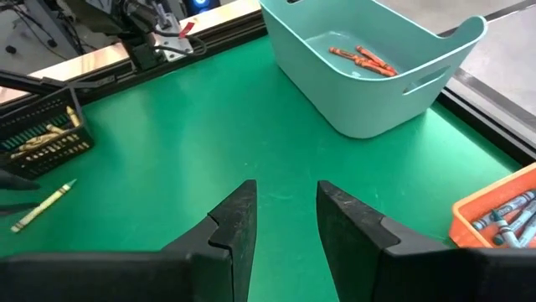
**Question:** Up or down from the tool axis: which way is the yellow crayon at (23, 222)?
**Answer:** down

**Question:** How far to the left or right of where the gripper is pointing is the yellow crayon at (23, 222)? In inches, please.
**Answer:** left 12.9

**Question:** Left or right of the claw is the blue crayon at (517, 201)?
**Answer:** right

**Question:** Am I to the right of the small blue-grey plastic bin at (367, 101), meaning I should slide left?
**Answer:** no

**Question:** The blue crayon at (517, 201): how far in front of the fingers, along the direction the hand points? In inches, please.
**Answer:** 5.8

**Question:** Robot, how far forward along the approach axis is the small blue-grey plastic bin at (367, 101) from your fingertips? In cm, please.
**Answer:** 19.4

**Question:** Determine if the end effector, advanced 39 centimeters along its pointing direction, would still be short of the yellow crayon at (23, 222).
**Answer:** no

